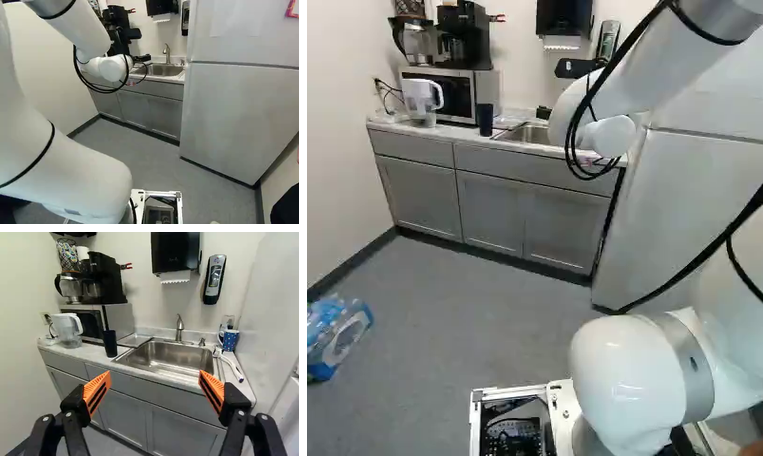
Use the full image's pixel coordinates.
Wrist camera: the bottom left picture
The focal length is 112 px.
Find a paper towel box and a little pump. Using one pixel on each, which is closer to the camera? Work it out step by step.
Paper towel box: at (175, 251), depth ≈ 63.3 cm
Little pump: at (202, 342), depth ≈ 85.7 cm
Depths: 63.3 < 85.7
Closer: paper towel box
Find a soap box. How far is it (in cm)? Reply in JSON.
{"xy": [215, 278], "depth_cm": 71.3}
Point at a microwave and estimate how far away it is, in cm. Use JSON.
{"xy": [119, 318], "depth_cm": 93.9}
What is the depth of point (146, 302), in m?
1.028
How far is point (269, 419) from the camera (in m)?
0.095
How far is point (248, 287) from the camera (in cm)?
69.5
